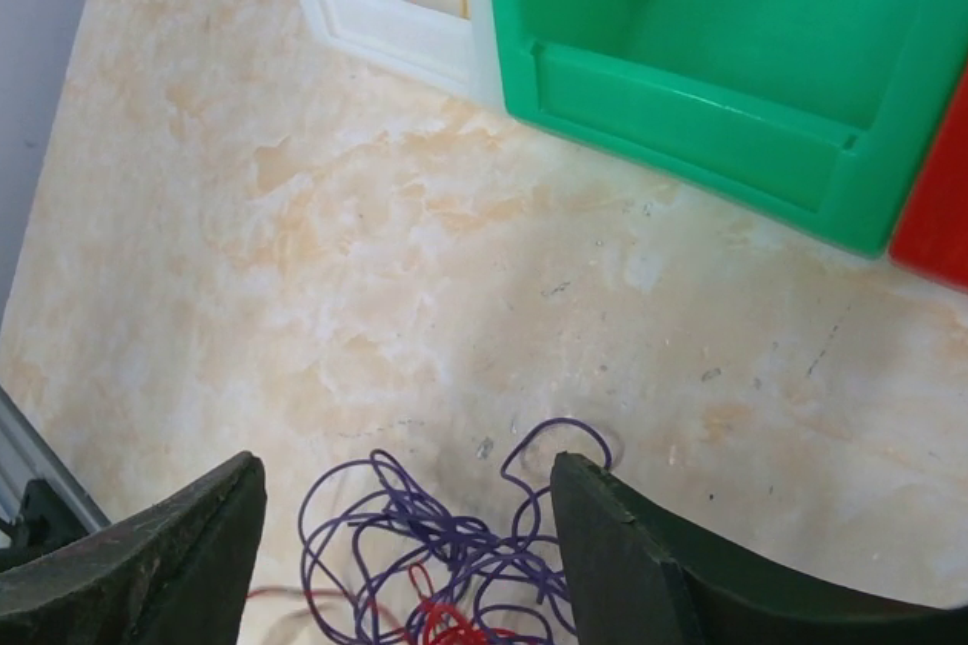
<question>Figure out the distance from the fingertips to the green bin located at (698, 108). Measure in mm. Digits only.</question>
<answer>115</answer>
